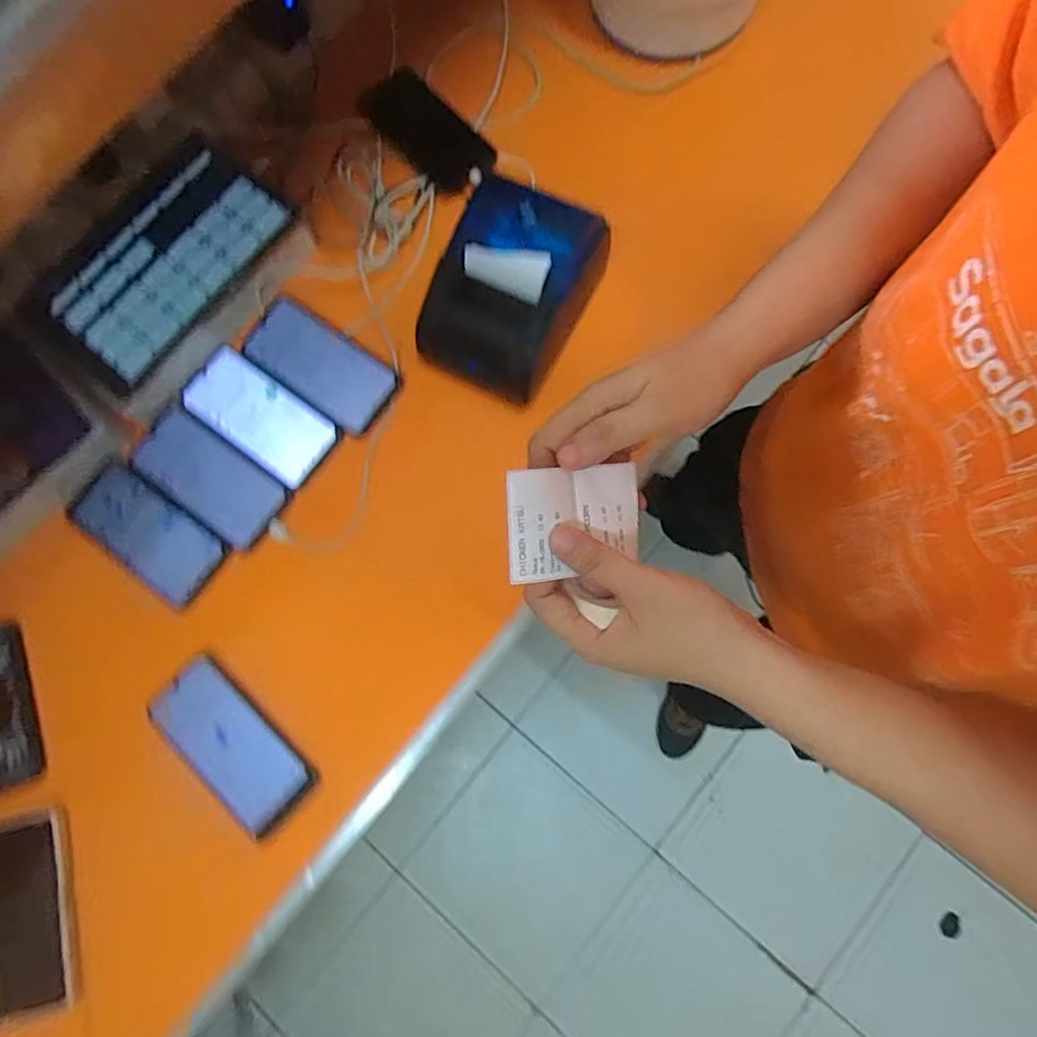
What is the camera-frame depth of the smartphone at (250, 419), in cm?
61.9
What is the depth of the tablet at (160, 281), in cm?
62.1
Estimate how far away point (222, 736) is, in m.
0.55
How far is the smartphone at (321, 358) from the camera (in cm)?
62.0
